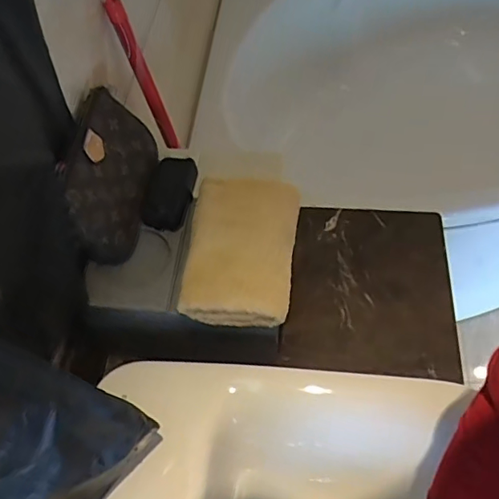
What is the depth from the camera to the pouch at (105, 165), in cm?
63.8
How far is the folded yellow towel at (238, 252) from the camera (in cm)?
60.3
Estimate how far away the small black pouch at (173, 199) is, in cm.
67.8
